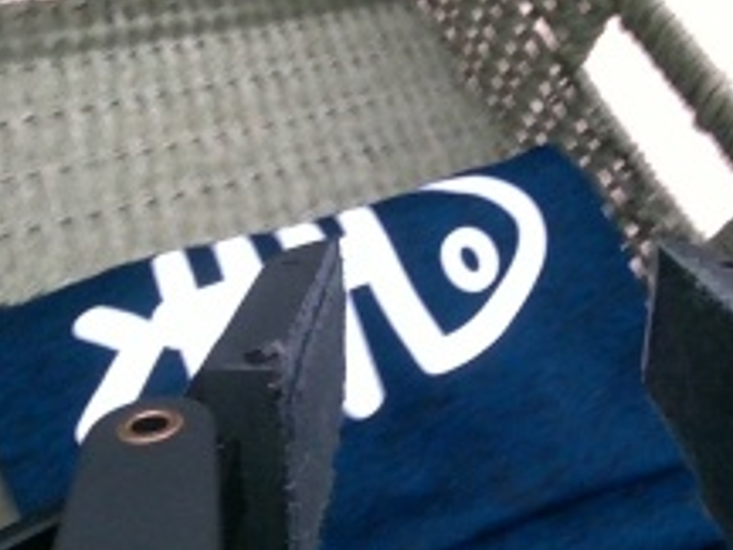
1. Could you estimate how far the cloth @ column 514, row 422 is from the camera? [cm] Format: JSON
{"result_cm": 21}
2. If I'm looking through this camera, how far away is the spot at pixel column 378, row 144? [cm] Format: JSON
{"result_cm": 32}
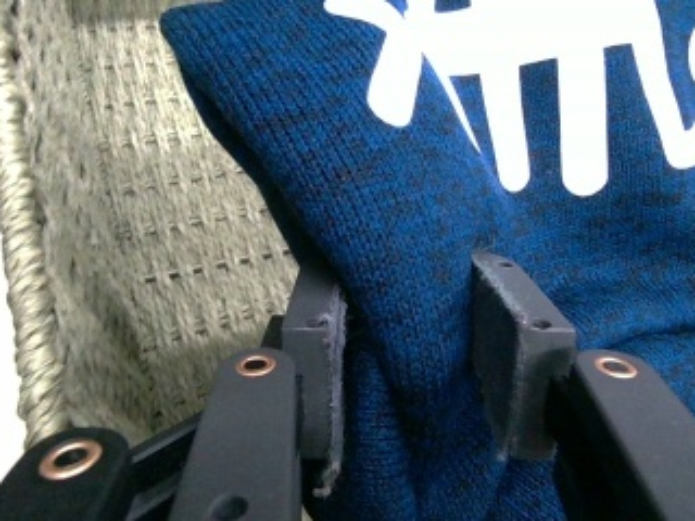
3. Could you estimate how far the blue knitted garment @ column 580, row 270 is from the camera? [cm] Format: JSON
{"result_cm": 13}
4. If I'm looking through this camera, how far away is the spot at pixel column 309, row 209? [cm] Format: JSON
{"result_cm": 8}
